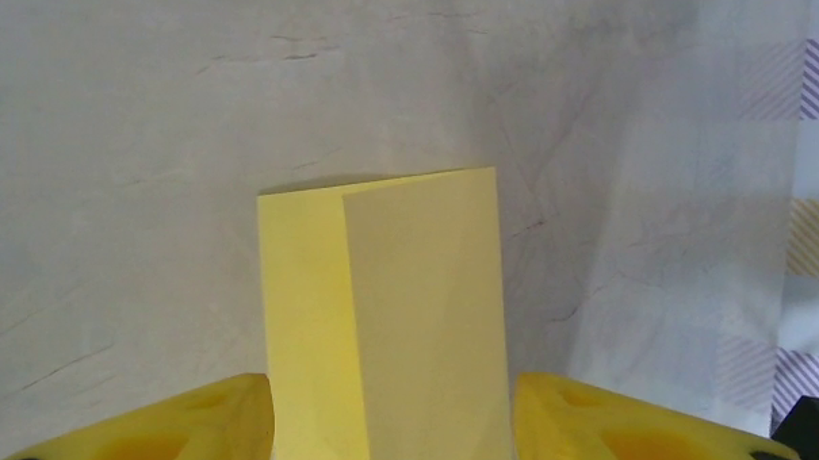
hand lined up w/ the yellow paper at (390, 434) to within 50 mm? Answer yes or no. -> yes
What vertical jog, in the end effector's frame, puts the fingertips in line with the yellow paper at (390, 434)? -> down 29 mm
